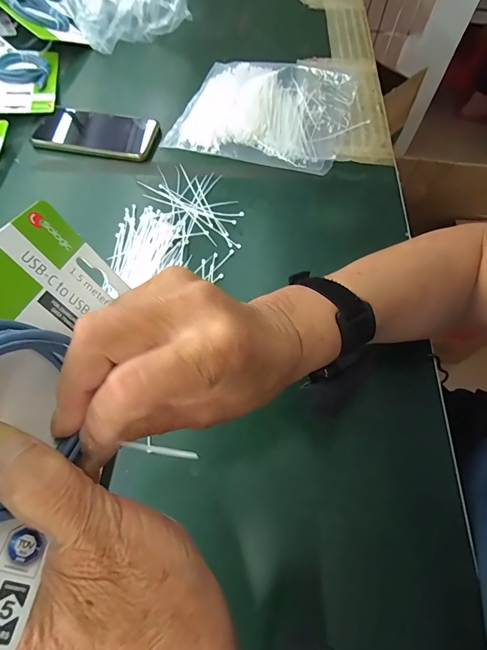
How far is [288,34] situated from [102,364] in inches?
28.22

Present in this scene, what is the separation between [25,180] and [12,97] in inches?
5.87

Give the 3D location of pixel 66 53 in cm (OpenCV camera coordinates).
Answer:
(-28.8, -44.2, 57.3)

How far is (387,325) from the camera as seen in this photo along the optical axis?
267 mm

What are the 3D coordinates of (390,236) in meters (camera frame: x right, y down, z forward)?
(0.175, -0.106, 0.422)

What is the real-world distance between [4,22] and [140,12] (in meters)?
0.243

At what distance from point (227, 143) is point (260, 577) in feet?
1.585

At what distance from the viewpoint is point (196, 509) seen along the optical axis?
291mm

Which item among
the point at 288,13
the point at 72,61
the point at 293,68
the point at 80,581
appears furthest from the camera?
the point at 288,13

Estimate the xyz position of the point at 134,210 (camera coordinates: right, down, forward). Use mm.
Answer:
(-133, -140, 430)

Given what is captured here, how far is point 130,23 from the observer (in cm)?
56.0

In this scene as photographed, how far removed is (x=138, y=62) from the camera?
0.610 m

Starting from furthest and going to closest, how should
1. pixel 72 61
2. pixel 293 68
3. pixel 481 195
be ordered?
pixel 481 195 → pixel 72 61 → pixel 293 68

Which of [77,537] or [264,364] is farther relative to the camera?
[264,364]

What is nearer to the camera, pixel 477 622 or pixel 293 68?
pixel 477 622

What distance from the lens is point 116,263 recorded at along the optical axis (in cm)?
38.9

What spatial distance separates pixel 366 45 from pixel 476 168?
18.13 inches

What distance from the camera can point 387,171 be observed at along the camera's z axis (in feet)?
1.516

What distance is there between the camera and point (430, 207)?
3.260 feet

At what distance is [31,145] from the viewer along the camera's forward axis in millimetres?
474

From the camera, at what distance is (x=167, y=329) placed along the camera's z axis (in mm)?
155

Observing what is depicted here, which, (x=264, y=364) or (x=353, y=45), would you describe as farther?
(x=353, y=45)
